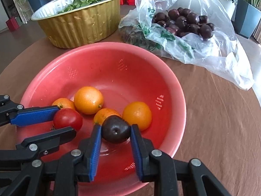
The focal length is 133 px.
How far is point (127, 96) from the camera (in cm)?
19.3
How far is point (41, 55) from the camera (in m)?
0.30
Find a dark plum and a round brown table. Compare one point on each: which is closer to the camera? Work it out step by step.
Dark plum: pixel (115, 132), depth ~ 11.1 cm
Round brown table: pixel (223, 118), depth ~ 15.7 cm
Compare the depths: 11.1 < 15.7
Closer: dark plum
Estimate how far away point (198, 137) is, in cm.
15.0
